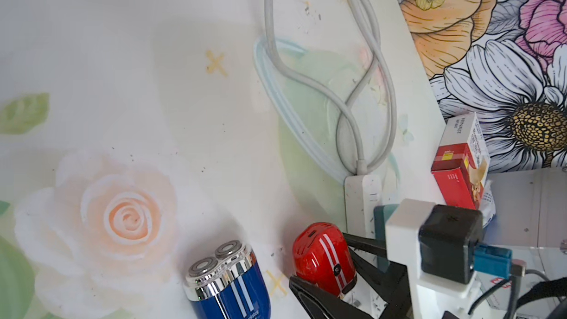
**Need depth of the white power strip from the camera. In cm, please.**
Roughly 34.6cm.

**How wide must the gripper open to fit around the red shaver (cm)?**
6.3cm, roughly.

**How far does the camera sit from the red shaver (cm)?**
The camera is 26.8cm from the red shaver.

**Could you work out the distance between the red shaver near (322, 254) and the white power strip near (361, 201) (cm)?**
10.3cm or so.

